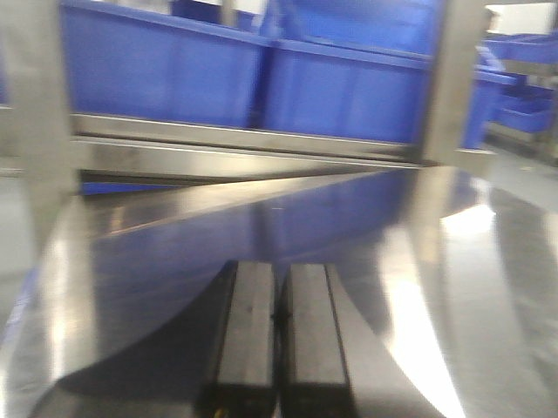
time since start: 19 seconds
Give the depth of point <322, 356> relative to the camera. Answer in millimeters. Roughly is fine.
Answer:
approximately 76 mm
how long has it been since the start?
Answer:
it's been 19 seconds since the start.
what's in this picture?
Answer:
a shiny metal table seen from a gripper's camera, with blue plastic bins on a metal rack behind it and the gripper's dark fingers at the bottom.
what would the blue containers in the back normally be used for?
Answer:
they're normally used for storing or carrying things.
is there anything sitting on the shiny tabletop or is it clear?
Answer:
the tabletop looks clear, with only reflections on it.
